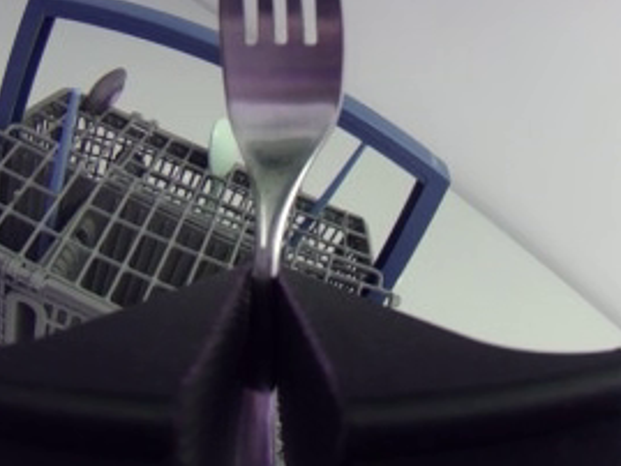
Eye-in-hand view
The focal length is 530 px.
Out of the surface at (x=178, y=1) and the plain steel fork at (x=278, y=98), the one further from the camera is the surface at (x=178, y=1).
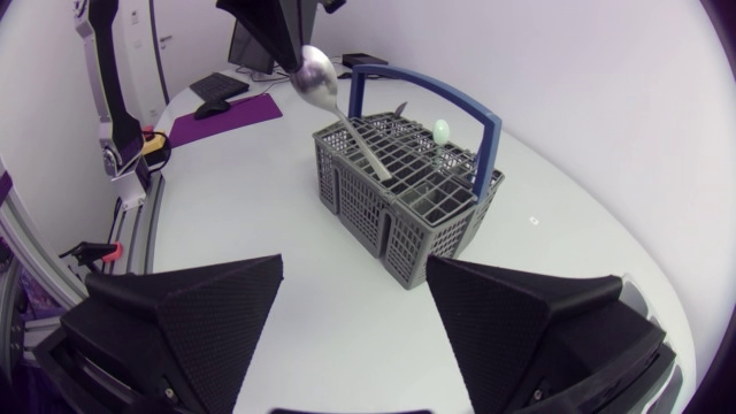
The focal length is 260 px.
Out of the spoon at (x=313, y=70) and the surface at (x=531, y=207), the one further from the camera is the surface at (x=531, y=207).
